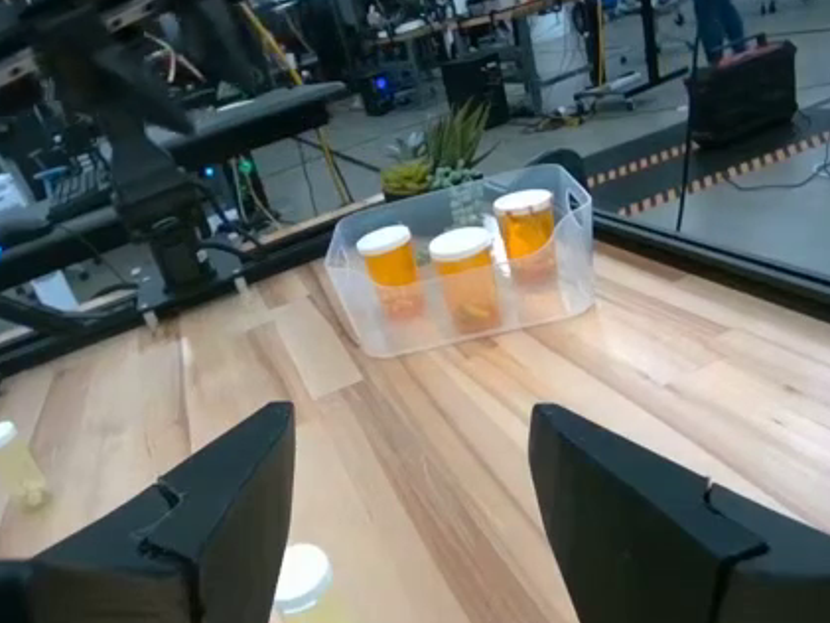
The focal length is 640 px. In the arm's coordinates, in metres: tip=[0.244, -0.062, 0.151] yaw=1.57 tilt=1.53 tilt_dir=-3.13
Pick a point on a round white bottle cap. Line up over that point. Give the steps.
Round white bottle cap: pixel (529, 202)
Where the gripper would land: below the image
Gap right in the image ≈ 0.104 m
Gap up in the image ≈ 0.411 m
Image right, in the arm's axes = (cos(yaw), sin(yaw)) = (cos(1.57), sin(1.57)) = (0.001, 1.000)
Image up, in the arm's axes = (-sin(yaw), cos(yaw)) = (-1.000, 0.001)
Move = gap right × image right + gap up × image up = 0.104 × (0.001, 1.000) + 0.411 × (-1.000, 0.001) = (-0.411, 0.104) m
Goal = tip + move = (0.244, -0.062) + (-0.411, 0.104) = (-0.167, 0.042) m
Distance to move = √((-0.411)² + 0.104²) = 0.424 m
Lined up before moving (within 0.02 m)? 0.424 ≥ 0.02, so no
